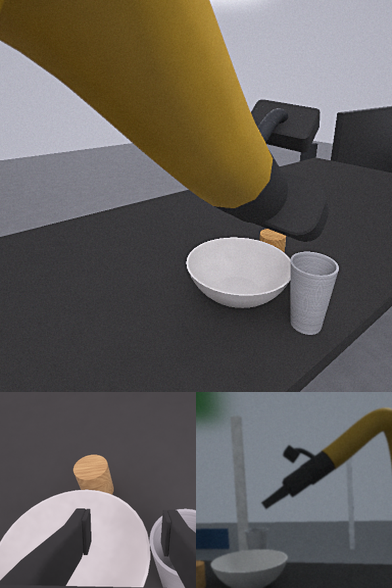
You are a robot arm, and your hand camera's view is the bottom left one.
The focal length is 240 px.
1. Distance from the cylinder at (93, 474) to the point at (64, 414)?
approximately 28.4cm
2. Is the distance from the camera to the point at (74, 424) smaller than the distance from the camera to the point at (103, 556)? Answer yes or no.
no
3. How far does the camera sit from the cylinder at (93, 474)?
approximately 34.6cm
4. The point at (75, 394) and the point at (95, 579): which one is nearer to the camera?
the point at (95, 579)
